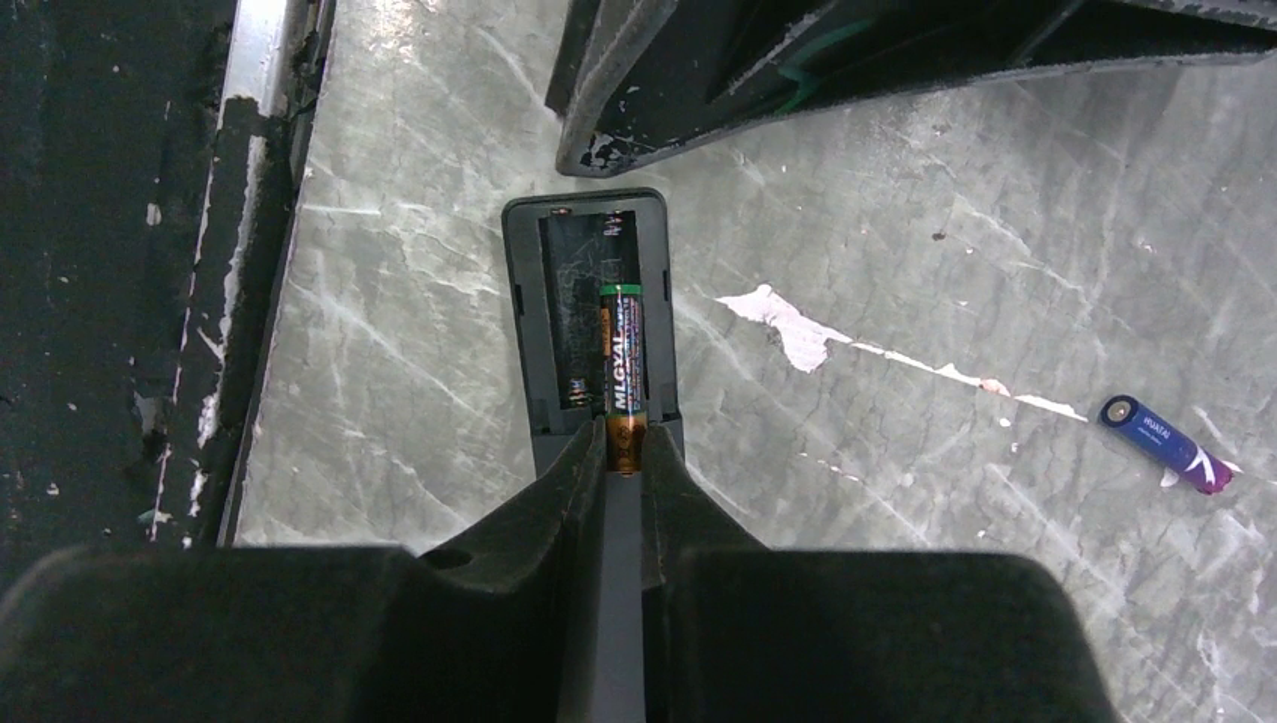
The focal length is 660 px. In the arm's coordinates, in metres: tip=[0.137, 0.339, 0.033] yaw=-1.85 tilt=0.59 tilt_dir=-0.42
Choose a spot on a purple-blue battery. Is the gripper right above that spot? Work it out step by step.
Purple-blue battery: pixel (1128, 417)
Spot straight below the gripper: (620, 403)
Error right in the image ≈ 0.139 m
Error up in the image ≈ -0.006 m
Image right, in the arm's axes = (cos(yaw), sin(yaw)) = (cos(-1.85), sin(-1.85)) = (-0.276, -0.961)
Image up, in the arm's axes = (-sin(yaw), cos(yaw)) = (0.961, -0.276)
Move = error right * image right + error up * image up = 0.139 * (-0.276, -0.961) + (-0.006) * (0.961, -0.276) = (-0.044, -0.132) m
Goal = tip + move = (0.137, 0.339) + (-0.044, -0.132) = (0.093, 0.207) m
Length of the move = sqrt((-0.044)^2 + (-0.132)^2) = 0.139 m
Lined up (within 0.02 m)? 0.139 >= 0.02, so no
